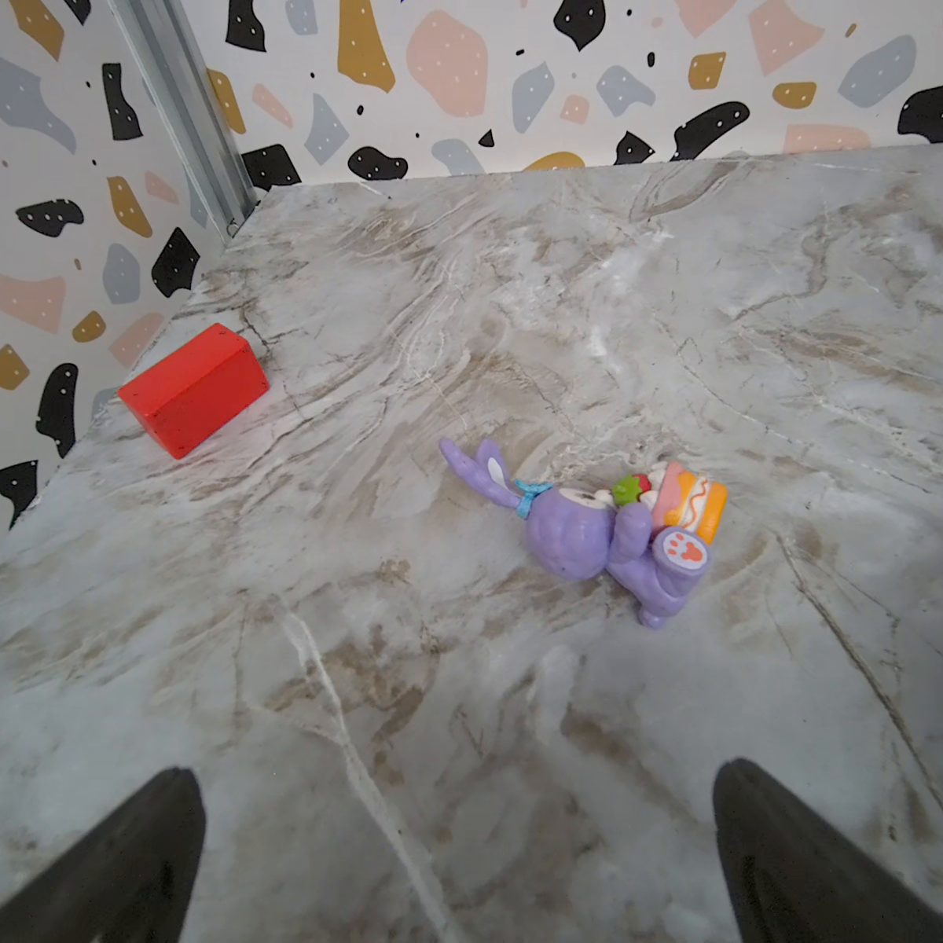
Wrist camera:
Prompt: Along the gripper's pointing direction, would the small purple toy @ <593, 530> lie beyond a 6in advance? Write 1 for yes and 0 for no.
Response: 0

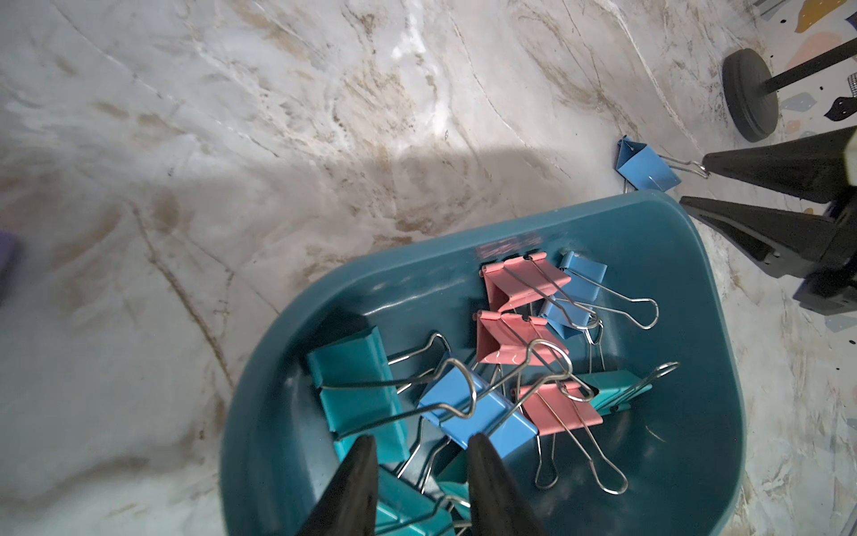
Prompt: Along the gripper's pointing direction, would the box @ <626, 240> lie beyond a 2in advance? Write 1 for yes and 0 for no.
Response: 1

